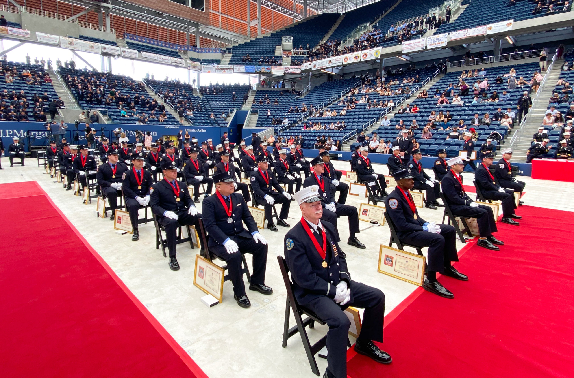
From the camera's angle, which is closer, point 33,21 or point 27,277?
point 27,277

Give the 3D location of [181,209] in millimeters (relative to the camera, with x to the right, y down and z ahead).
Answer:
(-1844, 364, 5277)

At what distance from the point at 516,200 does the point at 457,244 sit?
372 cm

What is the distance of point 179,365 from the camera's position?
2.67 m

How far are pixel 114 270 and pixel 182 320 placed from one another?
182cm

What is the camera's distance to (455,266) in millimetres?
4676

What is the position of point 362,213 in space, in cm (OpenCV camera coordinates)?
(177, 58, 707)

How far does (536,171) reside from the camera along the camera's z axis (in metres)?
11.9

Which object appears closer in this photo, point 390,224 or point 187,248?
point 390,224

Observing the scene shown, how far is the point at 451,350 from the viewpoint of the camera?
9.45ft

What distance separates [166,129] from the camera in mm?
24016

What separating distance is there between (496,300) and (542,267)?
157cm

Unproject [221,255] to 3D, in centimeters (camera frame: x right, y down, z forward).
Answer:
(-82, 83, 378)

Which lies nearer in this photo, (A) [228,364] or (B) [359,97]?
(A) [228,364]

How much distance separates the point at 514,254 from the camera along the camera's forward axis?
506cm

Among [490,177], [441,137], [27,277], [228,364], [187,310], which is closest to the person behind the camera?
[228,364]

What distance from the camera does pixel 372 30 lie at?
29.7m

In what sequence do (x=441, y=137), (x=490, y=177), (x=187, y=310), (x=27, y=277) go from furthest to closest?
1. (x=441, y=137)
2. (x=490, y=177)
3. (x=27, y=277)
4. (x=187, y=310)

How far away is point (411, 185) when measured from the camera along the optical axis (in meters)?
4.24

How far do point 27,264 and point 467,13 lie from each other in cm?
2934

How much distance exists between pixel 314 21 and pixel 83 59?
88.7 ft

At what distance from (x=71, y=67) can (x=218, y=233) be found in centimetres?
3060

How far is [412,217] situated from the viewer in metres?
4.32
